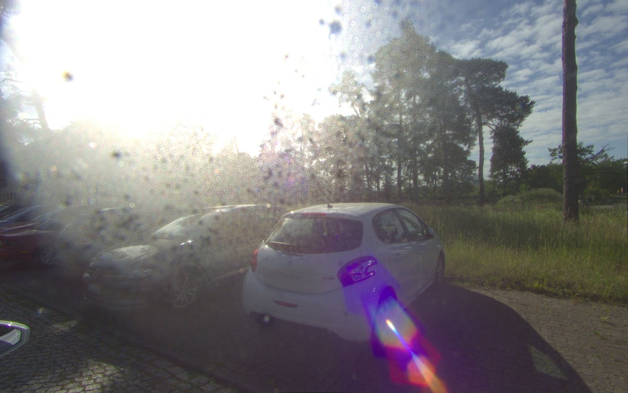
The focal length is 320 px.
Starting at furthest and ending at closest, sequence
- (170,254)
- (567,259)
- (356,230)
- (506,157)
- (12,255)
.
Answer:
(506,157)
(12,255)
(567,259)
(170,254)
(356,230)

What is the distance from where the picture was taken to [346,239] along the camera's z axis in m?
3.24

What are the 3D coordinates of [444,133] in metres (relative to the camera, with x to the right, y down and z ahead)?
(17.54, -8.94, 43.32)

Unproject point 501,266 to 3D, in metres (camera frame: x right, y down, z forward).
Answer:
(3.50, 1.15, 6.01)

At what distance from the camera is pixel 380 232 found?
3578 millimetres

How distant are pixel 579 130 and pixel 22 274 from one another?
1766 cm

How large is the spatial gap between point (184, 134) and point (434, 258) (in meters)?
32.0

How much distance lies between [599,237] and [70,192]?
8349cm

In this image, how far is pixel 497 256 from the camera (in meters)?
6.59

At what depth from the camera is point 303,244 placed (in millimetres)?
3279

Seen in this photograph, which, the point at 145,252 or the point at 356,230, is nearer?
the point at 356,230

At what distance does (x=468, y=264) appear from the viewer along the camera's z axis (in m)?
6.34

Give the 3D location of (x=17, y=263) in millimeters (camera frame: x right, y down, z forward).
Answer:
(-7612, 1505, 8225)

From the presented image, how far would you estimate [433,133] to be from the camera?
45.7 m

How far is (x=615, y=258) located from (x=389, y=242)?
18.1 ft

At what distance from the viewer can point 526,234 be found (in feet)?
28.5

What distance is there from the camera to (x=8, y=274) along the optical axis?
7077 mm

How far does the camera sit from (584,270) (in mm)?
5536

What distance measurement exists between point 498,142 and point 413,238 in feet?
145

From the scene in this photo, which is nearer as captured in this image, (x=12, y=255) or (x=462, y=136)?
(x=12, y=255)

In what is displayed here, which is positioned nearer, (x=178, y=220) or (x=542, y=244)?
(x=178, y=220)

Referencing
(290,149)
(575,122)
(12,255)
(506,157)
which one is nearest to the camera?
(12,255)

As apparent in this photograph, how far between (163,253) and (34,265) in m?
6.08
